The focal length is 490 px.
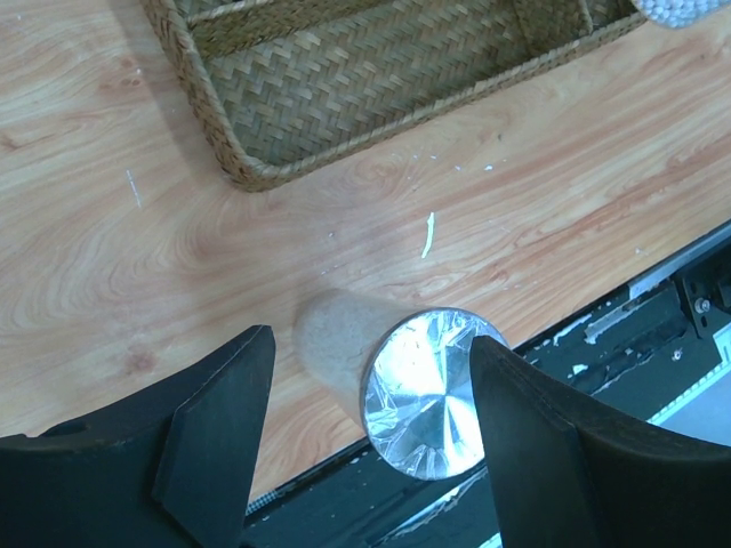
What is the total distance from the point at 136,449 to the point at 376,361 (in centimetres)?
12.3

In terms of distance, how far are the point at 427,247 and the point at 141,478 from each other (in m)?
0.30

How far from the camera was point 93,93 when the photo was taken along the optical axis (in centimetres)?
28.4

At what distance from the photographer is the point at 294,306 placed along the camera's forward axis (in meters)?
0.33

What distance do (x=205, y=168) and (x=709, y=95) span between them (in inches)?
17.74

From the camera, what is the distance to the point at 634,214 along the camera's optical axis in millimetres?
421

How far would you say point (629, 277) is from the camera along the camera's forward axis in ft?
1.38

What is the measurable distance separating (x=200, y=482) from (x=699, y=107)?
52.3 centimetres

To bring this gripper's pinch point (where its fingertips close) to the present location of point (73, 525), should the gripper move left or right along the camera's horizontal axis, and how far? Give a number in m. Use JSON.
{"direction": "left", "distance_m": 0.035}

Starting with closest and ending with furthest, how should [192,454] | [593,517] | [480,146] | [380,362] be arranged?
1. [593,517]
2. [192,454]
3. [380,362]
4. [480,146]

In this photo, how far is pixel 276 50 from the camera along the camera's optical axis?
1.037ft

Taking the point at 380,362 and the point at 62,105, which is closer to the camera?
the point at 380,362

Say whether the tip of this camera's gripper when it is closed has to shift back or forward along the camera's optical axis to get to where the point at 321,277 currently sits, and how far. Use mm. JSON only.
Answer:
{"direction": "forward", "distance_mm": 183}

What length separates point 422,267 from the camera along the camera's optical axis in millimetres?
356

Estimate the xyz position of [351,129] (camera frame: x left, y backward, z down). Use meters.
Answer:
(0.010, -0.334, -0.097)

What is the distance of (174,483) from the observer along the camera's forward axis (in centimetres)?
7.7

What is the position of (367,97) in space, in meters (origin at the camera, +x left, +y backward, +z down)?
(-0.001, -0.337, -0.120)

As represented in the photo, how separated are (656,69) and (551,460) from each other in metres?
0.46

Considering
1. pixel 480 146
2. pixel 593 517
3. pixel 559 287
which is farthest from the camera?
pixel 559 287

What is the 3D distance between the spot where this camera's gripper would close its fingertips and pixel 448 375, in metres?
0.06

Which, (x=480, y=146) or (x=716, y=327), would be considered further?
(x=716, y=327)

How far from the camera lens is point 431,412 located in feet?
0.62

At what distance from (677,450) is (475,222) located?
31.6 cm

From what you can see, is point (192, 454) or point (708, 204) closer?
point (192, 454)

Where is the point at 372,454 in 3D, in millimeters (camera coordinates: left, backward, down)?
(-5, -349, 129)

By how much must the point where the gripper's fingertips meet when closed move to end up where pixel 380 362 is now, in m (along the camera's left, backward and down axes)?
(-0.004, -0.034, 0.013)

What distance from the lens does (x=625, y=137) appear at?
16.33 inches
